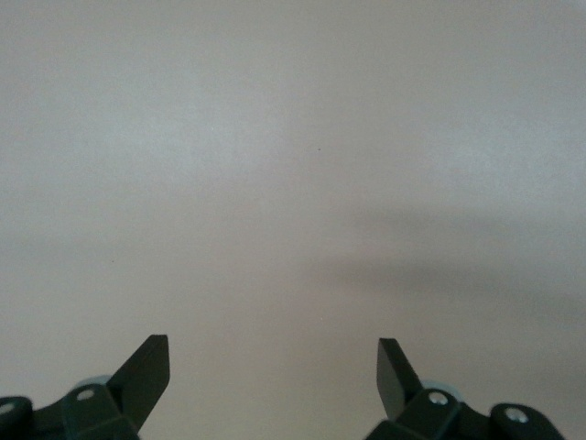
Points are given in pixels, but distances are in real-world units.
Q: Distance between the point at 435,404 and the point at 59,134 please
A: Around 63.3 cm, point to point.
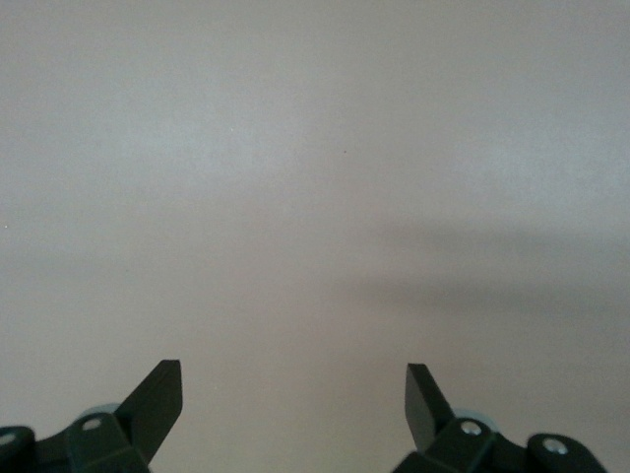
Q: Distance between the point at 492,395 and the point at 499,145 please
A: Around 37.9 cm, point to point.
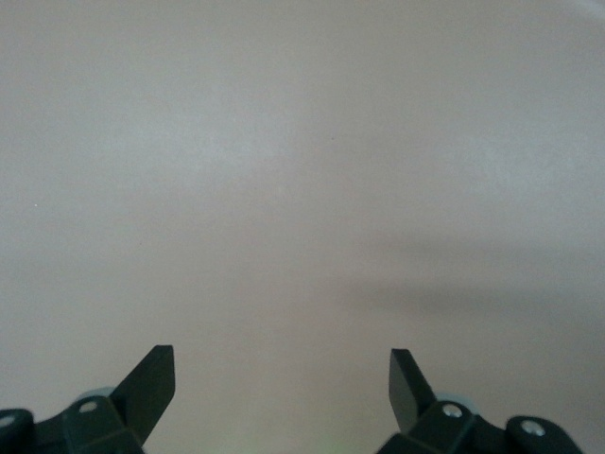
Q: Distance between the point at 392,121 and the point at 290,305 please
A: Around 35.2 cm, point to point.
